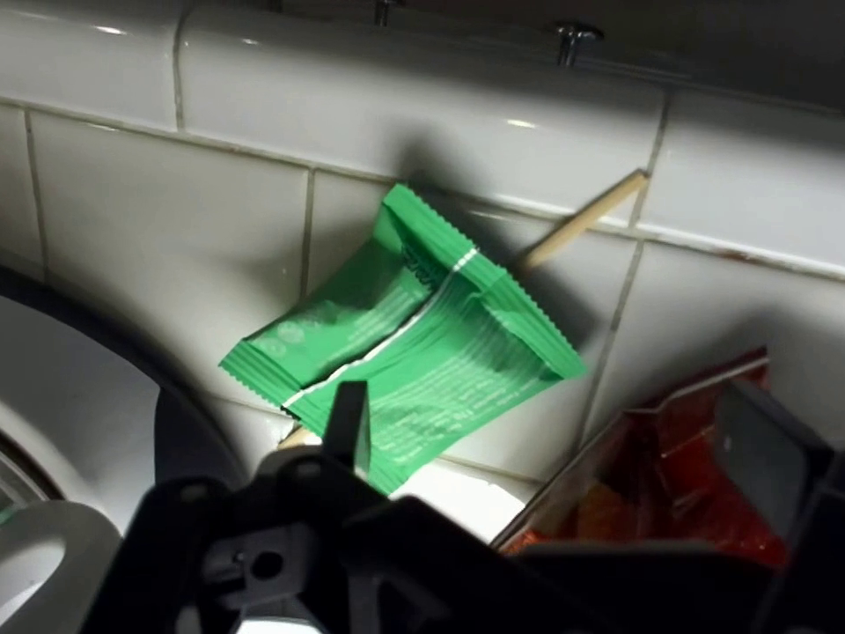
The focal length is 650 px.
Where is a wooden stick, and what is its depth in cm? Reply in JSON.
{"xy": [632, 183], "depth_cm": 19.0}
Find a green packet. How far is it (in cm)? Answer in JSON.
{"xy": [424, 324], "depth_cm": 20.7}
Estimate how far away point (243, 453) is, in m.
0.280
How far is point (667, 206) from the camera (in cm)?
19.3
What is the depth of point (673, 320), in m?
0.207
